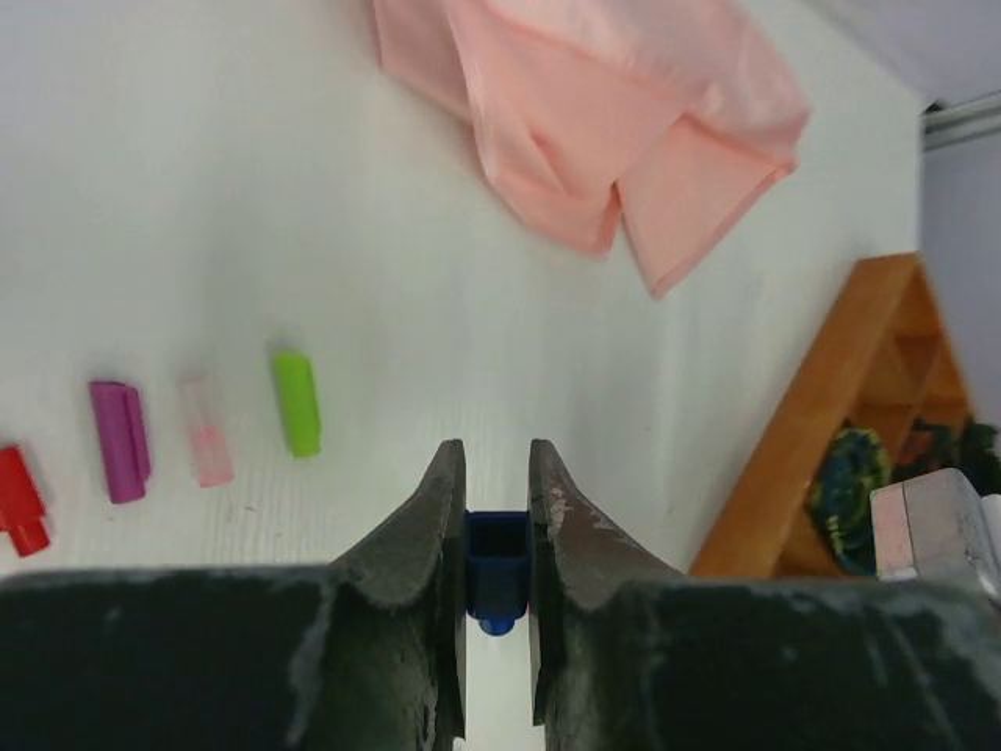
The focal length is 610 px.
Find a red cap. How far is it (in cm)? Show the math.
Position in the image: (19, 504)
Opposite edges: (10, 447), (28, 556)
Apparent size = √((28 - 10)² + (556 - 447)²) = 110 px
Physical size ≈ 3.6 cm
Depth = focal length × physical size / apparent size = 610 × 3.6 / 110 = 20.0 cm
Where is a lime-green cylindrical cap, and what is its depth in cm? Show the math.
Position in the image: (296, 404)
Opposite edges: (289, 350), (309, 457)
Apparent size = √((309 - 289)² + (457 - 350)²) = 109 px
Physical size ≈ 4.3 cm
Depth = focal length × physical size / apparent size = 610 × 4.3 / 109 = 24.1 cm
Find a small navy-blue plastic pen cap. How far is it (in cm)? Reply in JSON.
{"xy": [498, 556], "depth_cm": 11.6}
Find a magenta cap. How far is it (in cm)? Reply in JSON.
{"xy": [119, 441], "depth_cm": 20.2}
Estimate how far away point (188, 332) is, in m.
0.22
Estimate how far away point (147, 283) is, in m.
0.21
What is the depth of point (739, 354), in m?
0.43
